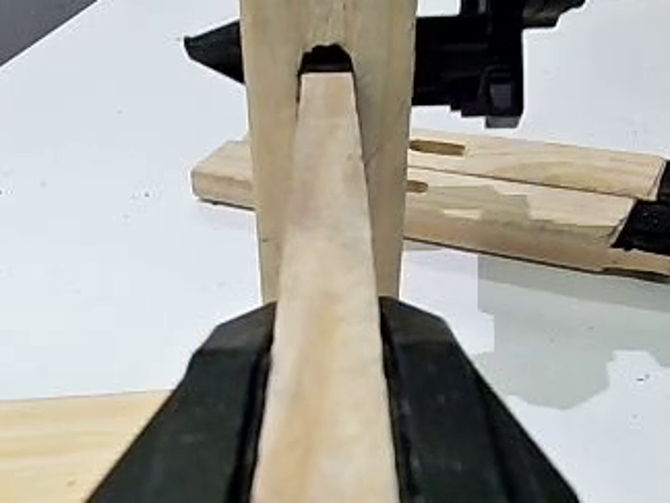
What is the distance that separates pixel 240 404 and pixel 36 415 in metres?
0.177

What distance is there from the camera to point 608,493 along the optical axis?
0.628 feet

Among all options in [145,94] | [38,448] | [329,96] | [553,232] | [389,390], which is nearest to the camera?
[389,390]

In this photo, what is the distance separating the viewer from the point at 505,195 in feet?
0.968

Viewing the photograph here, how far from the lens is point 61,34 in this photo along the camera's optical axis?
0.613 meters

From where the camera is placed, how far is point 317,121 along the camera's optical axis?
11.8 cm

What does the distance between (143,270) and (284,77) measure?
20.5cm

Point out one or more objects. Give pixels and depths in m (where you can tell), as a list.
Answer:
- thin crossbar [315,464]
- standing leg [323,9]: 0.131 m

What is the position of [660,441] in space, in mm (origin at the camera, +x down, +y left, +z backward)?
(65, -111, -204)

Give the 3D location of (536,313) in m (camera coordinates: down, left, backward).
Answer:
(0.026, -0.085, -0.259)

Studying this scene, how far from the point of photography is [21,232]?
0.357 metres

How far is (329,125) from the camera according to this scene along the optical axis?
4.59 inches

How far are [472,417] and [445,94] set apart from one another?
15.5 cm

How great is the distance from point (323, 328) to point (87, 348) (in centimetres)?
23.6

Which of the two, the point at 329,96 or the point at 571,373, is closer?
the point at 329,96

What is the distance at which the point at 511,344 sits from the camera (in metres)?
0.247

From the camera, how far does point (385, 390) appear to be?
0.065m

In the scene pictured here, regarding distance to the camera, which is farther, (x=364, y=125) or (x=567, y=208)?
(x=567, y=208)
